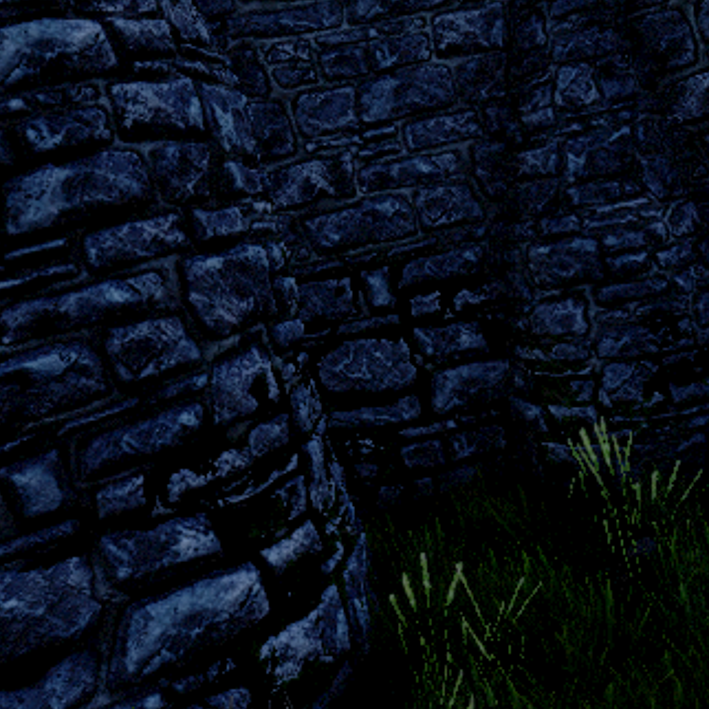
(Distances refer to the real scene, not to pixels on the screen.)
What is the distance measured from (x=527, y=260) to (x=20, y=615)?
6480 millimetres

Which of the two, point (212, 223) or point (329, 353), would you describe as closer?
point (212, 223)

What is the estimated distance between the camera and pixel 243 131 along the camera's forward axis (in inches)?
231

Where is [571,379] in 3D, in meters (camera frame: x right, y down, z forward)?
(2.38, 0.23, 8.30)

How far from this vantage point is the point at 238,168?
218 inches

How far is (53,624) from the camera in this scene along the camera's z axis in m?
4.77

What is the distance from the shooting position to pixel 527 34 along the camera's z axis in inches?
340

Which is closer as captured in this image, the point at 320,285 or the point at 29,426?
the point at 29,426

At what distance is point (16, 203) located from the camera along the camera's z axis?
4489mm

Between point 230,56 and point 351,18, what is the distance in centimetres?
158

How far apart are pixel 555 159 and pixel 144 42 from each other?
5110 mm

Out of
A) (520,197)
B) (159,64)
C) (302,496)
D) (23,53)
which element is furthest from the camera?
(520,197)

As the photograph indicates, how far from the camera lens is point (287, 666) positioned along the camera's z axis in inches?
206

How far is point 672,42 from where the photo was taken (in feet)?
27.4

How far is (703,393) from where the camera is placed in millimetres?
8042

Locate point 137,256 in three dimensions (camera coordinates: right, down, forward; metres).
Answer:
(-1.55, -0.71, 4.83)

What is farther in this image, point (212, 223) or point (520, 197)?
point (520, 197)

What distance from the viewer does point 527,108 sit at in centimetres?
863

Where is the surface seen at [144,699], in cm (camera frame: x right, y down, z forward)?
(-142, 226, 481)

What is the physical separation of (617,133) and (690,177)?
1162 mm

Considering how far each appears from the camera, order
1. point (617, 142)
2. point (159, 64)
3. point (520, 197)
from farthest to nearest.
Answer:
1. point (520, 197)
2. point (617, 142)
3. point (159, 64)

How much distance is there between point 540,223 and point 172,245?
4992mm

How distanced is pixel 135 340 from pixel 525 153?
5.74 metres
